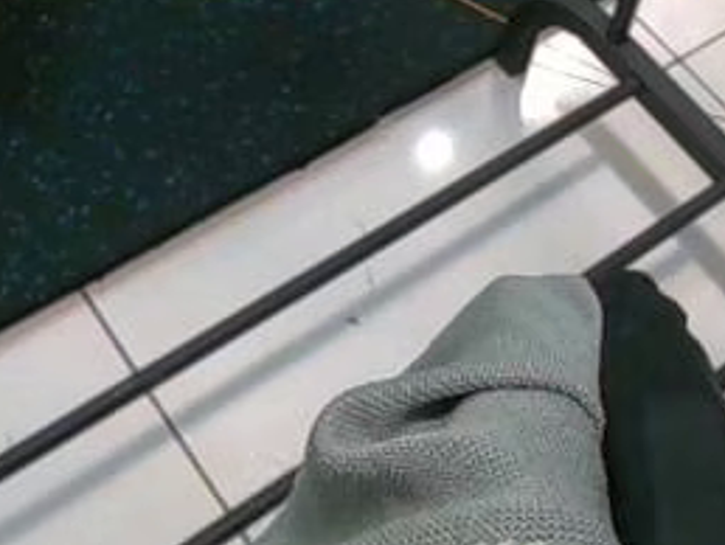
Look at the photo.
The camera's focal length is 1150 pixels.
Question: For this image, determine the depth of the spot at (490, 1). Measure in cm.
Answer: approximately 98.1 centimeters

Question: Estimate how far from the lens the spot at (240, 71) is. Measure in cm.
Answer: approximately 93.2 centimeters

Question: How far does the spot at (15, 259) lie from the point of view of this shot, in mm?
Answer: approximately 850 millimeters

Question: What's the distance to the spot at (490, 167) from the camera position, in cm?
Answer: approximately 80.5 centimeters

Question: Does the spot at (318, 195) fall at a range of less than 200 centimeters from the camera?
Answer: yes

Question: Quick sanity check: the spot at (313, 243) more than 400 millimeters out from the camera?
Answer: yes

